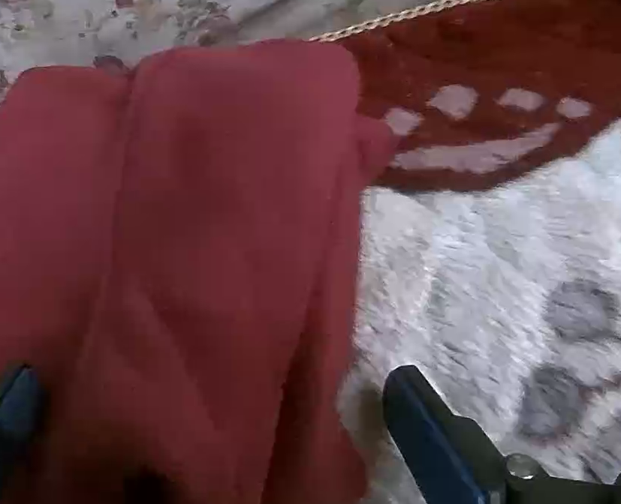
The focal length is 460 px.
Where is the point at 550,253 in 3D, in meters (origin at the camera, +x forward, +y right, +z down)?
(0.142, 0.082, 0.001)

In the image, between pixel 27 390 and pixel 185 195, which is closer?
pixel 27 390

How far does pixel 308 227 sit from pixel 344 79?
0.208 feet

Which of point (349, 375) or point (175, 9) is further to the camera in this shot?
point (175, 9)

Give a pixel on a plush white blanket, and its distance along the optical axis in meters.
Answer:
(557,249), 0.142 meters

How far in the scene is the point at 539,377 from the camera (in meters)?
0.120

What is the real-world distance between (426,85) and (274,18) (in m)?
0.099

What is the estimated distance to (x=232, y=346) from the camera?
104 millimetres

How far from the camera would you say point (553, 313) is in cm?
13.0

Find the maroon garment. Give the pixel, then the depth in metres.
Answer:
(188, 233), 0.113 metres

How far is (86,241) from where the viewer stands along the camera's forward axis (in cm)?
14.0

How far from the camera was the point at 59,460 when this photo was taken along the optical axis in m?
0.093

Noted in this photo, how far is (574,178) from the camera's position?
15.6 centimetres

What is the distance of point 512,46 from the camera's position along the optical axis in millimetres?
213

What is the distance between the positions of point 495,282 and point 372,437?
0.203 ft

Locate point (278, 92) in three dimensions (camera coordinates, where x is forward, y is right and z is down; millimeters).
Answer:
(138, -9, -50)

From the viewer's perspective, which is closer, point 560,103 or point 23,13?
point 560,103

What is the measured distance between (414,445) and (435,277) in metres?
0.063

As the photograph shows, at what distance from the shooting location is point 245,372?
10.3 cm
